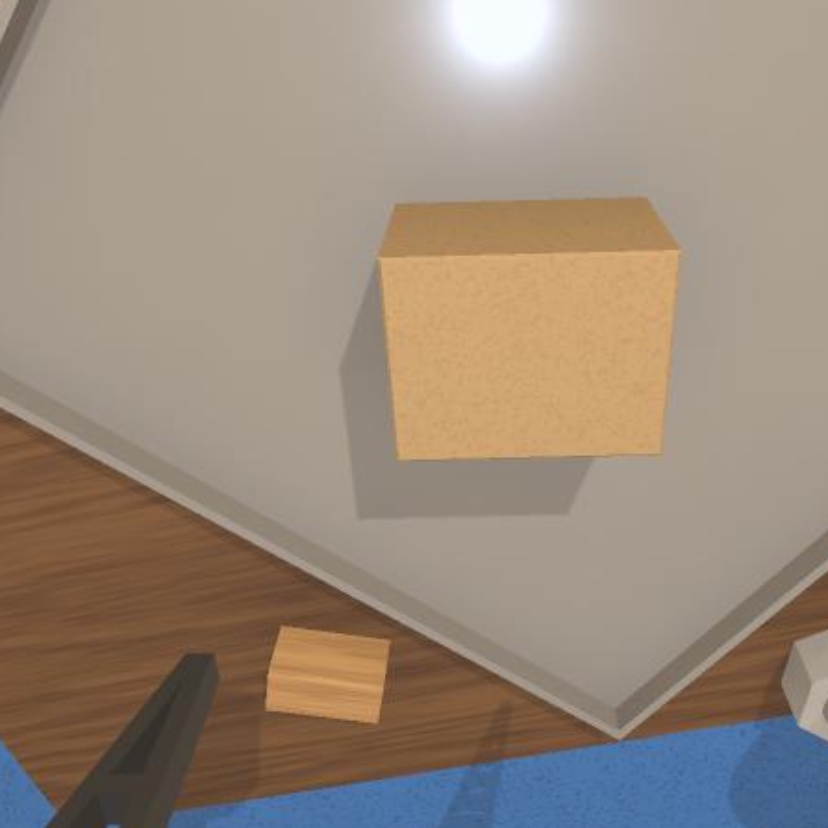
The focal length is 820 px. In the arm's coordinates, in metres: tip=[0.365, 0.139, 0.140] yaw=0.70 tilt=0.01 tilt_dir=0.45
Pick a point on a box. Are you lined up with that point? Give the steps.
Box: pixel (528, 328)
Where the gripper would land: (532, 376)
Offset right in the image ~ 0.000 m
Offset up in the image ~ 0.013 m
Image right, in the arm's axes = (cos(yaw), sin(yaw)) = (cos(0.70), sin(0.70)) = (0.765, 0.644)
Image up, in the arm's axes = (-sin(yaw), cos(yaw)) = (-0.644, 0.765)
Move = offset right * image right + offset up * image up = 0.000 * (0.765, 0.644) + 0.013 * (-0.644, 0.765) = (-0.008, 0.010) m
Goal = tip + move = (0.365, 0.139) + (-0.008, 0.010) = (0.357, 0.149) m
Distance to move = sqrt((-0.008)**2 + 0.010**2) = 0.013 m
Lined up (within 0.02 m)? 0.013 < 0.02, so yes
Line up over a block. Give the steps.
Block: pixel (326, 675)
Where the gripper would land: (532, 376)
Offset right in the image ~ -0.069 m
Offset up in the image ~ -0.132 m
Image right, in the arm's axes = (cos(yaw), sin(yaw)) = (cos(0.70), sin(0.70)) = (0.765, 0.644)
Image up, in the arm's axes = (-sin(yaw), cos(yaw)) = (-0.644, 0.765)
Move = offset right * image right + offset up * image up = -0.069 * (0.765, 0.644) + (-0.132) * (-0.644, 0.765) = (0.032, -0.145) m
Goal = tip + move = (0.365, 0.139) + (0.032, -0.145) = (0.397, -0.006) m
Distance to move = sqrt(0.032**2 + (-0.145)**2) = 0.148 m
Lined up before moving (within 0.02 m)? 0.148 >= 0.02, so no
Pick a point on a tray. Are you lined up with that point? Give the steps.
Tray: pixel (771, 130)
Where the gripper would land: (532, 376)
Offset right in the image ~ 0.065 m
Offset up in the image ~ 0.048 m
Image right, in the arm's axes = (cos(yaw), sin(yaw)) = (cos(0.70), sin(0.70)) = (0.765, 0.644)
Image up, in the arm's axes = (-sin(yaw), cos(yaw)) = (-0.644, 0.765)
Move = offset right * image right + offset up * image up = 0.065 * (0.765, 0.644) + 0.048 * (-0.644, 0.765) = (0.019, 0.079) m
Goal = tip + move = (0.365, 0.139) + (0.019, 0.079) = (0.384, 0.218) m
Distance to move = sqrt(0.019**2 + 0.079**2) = 0.081 m
Lined up (within 0.02 m)? 0.081 >= 0.02, so no
